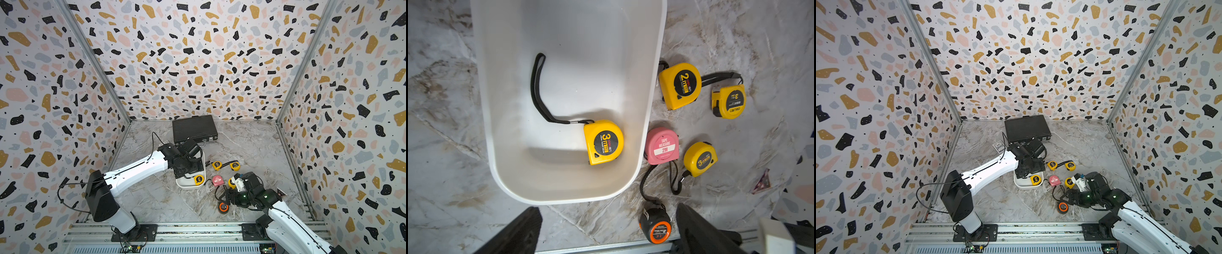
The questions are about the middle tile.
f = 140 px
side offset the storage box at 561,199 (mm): 56 to the left
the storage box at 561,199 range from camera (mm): 170
